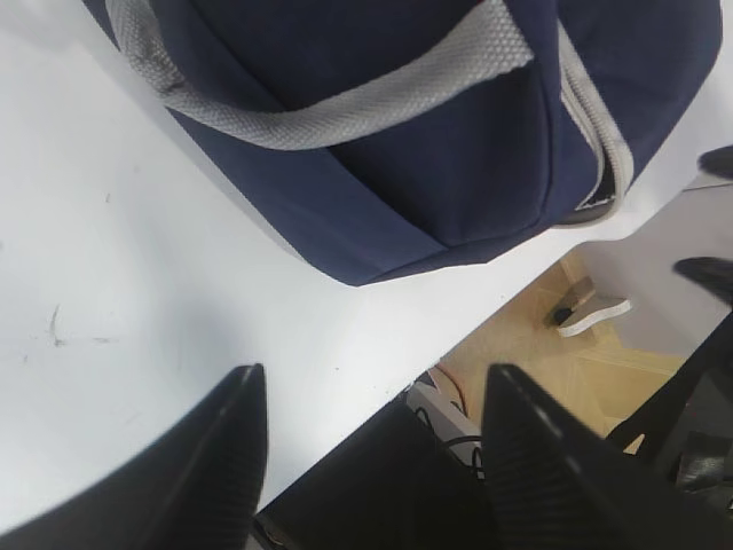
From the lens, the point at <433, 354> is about 38.4 cm away.
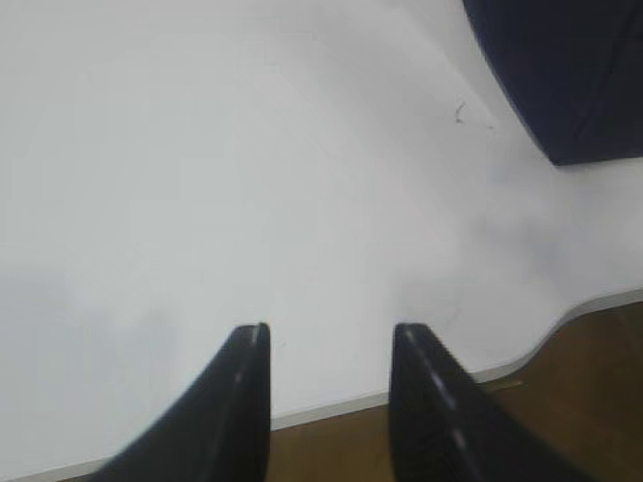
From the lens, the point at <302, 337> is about 35.7 cm away.
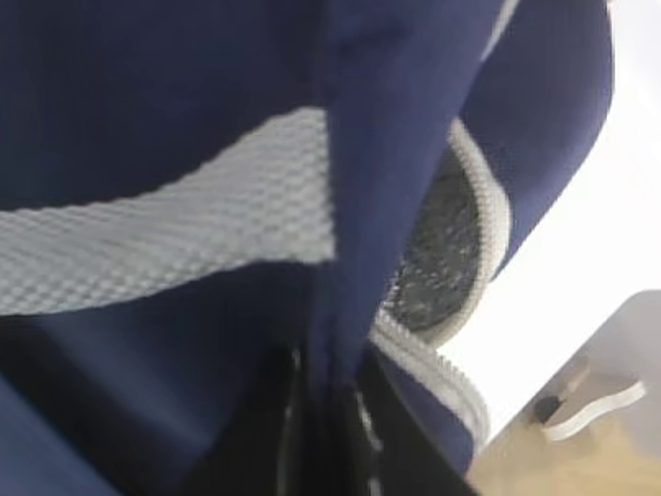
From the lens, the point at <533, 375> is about 37.0 cm away.
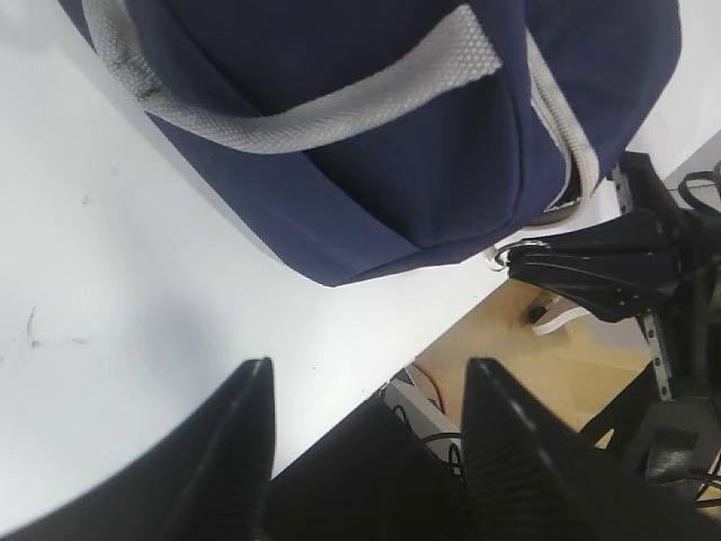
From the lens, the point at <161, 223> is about 31.3 cm away.
